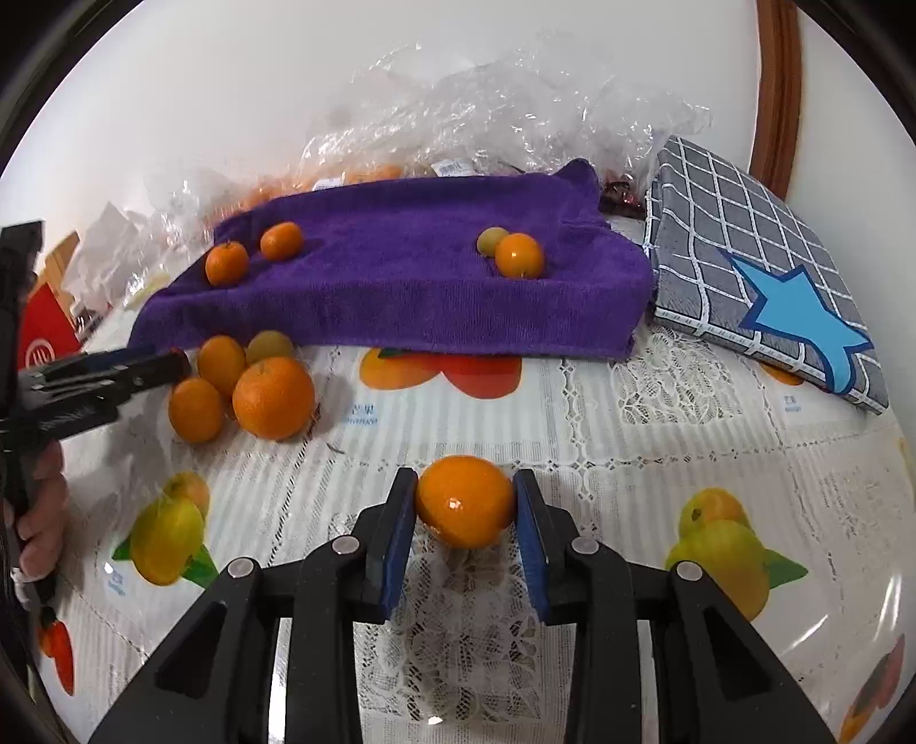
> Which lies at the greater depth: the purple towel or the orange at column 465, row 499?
The purple towel
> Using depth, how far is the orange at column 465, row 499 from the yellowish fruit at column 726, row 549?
About 11.3cm
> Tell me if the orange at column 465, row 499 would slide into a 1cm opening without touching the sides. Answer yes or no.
No
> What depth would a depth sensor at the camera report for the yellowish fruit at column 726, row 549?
About 10.4cm
